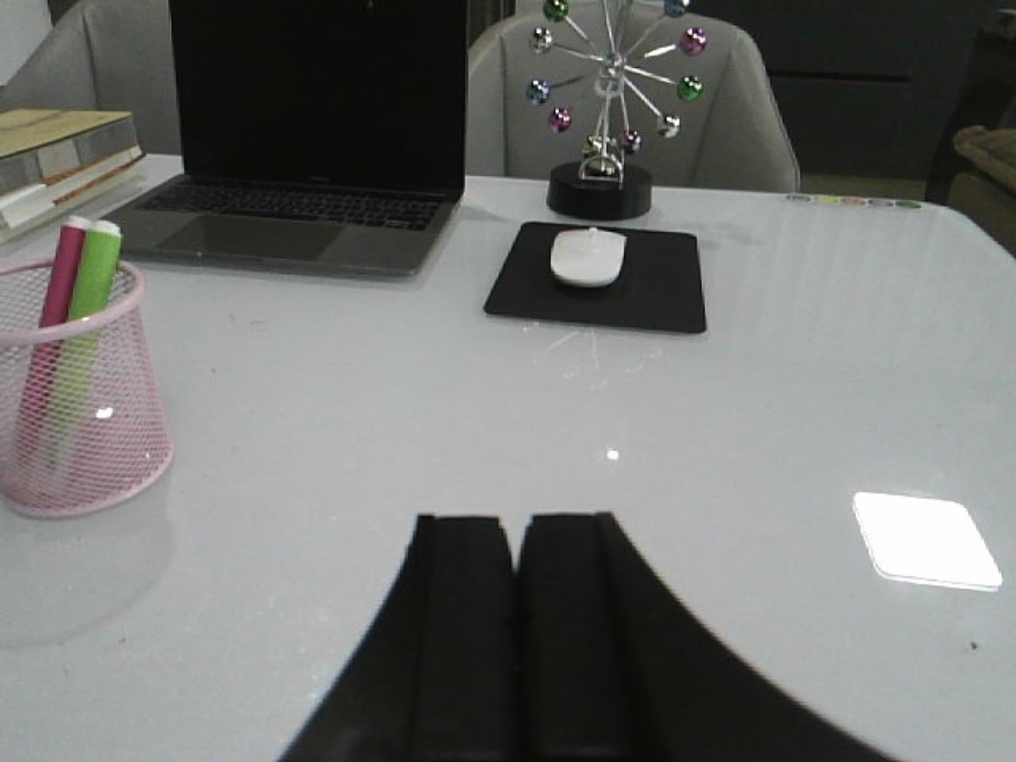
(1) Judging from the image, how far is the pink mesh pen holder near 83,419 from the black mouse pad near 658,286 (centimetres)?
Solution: 42.5
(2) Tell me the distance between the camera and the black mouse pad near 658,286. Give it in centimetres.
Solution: 63.0
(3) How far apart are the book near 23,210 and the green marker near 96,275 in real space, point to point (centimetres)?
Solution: 38.0
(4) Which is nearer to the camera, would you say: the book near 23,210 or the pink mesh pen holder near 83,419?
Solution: pink mesh pen holder
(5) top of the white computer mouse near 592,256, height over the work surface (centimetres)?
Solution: 2.6
